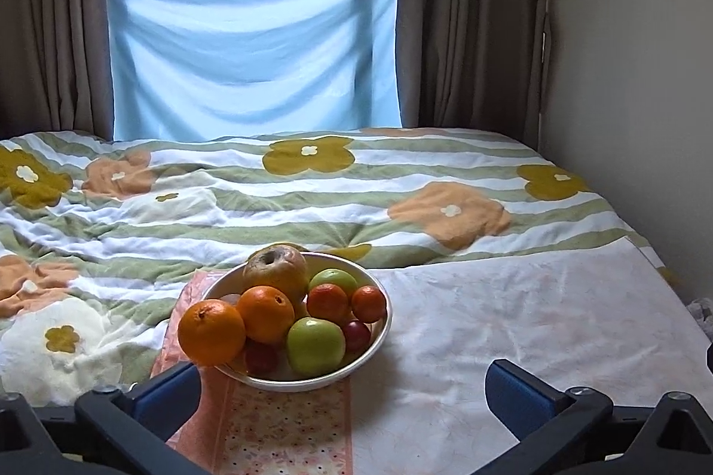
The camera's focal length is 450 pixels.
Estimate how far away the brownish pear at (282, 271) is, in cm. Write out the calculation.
True span ≈ 6.7 cm
Endpoints: (246, 263), (307, 277)
Span in the image = √((307 - 246)² + (277 - 263)²) = 63 px
Depth = focal length · true span / span in the image = 450 · 6.7 / 63 = 47.9 cm
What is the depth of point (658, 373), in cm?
38.9
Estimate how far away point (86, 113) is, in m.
1.420
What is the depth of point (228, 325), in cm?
36.4
